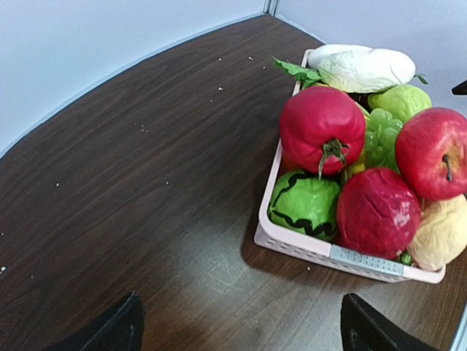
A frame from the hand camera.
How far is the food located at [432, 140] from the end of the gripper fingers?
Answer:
166 mm.
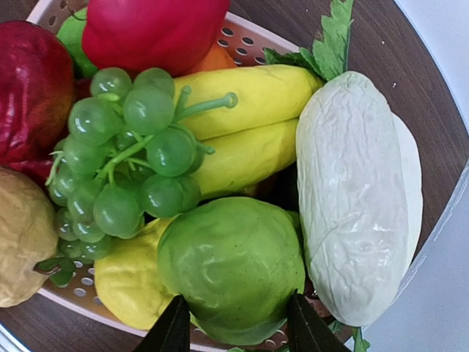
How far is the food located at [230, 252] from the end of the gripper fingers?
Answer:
30 mm.
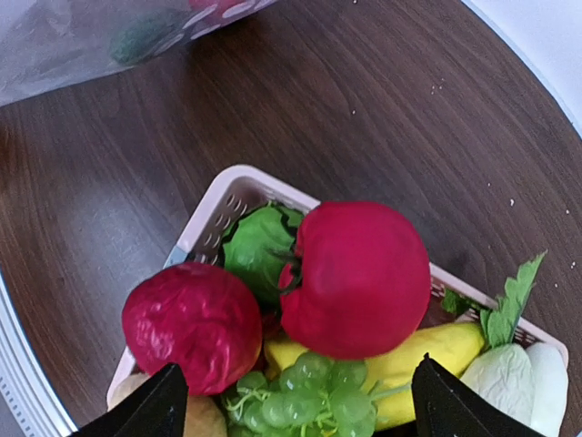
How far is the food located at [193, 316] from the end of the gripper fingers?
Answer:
58 mm.
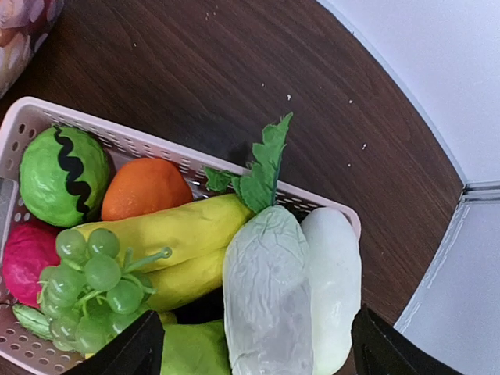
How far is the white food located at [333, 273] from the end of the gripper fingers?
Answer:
80 mm.
